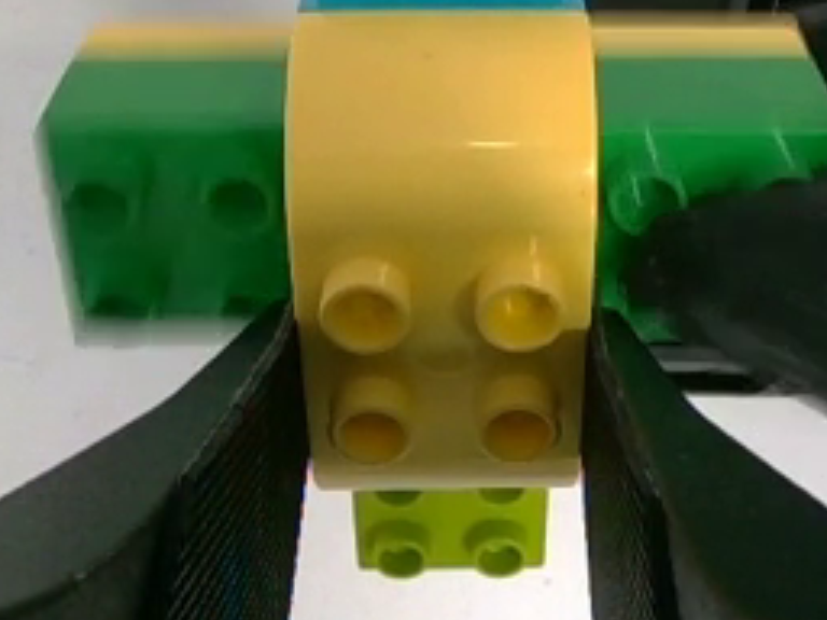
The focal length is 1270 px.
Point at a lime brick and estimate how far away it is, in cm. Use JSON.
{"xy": [460, 527], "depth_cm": 19.3}
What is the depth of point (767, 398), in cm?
50.3
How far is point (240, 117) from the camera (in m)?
0.138
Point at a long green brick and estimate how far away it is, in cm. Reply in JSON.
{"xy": [699, 130], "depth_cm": 14.7}
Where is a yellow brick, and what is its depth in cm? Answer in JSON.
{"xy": [440, 130], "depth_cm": 12.6}
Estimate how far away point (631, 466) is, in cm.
9.7
